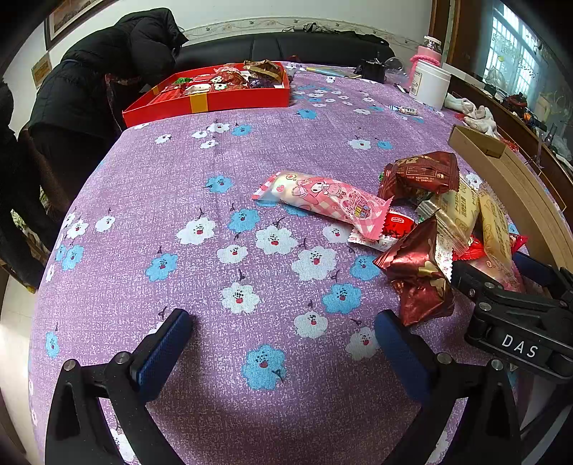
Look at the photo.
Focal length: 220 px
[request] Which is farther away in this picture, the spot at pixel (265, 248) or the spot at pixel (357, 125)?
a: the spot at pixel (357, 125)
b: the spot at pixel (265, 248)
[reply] a
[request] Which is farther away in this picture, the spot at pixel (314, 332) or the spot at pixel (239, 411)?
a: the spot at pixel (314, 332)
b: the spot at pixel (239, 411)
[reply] a
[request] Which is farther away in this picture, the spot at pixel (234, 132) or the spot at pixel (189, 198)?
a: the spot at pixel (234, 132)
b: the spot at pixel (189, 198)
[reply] a
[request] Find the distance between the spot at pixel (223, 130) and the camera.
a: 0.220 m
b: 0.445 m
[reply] a
